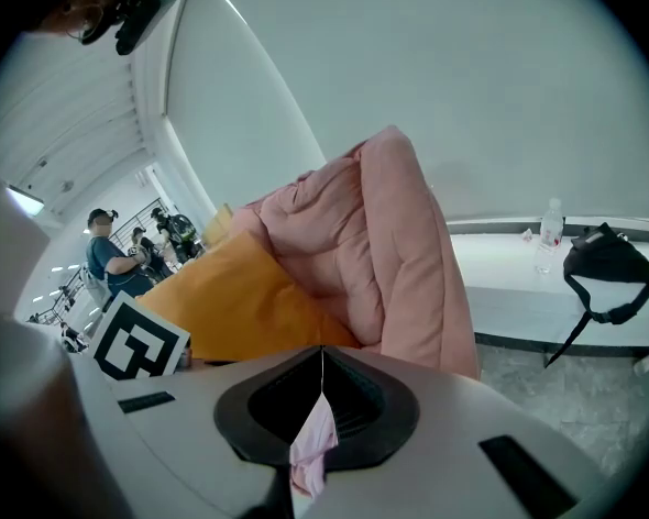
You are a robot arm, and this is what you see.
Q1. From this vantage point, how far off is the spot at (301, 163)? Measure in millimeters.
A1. It's roughly 721 mm from the lens.

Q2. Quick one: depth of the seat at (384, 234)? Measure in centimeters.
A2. Roughly 30.9 cm from the viewpoint.

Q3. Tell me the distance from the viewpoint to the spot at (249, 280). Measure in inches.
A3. About 15.2 in.

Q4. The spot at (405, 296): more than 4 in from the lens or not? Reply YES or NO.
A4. YES

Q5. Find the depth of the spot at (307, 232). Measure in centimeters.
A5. It's about 48.4 cm away.

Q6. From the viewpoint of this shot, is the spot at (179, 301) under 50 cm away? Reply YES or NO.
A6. YES

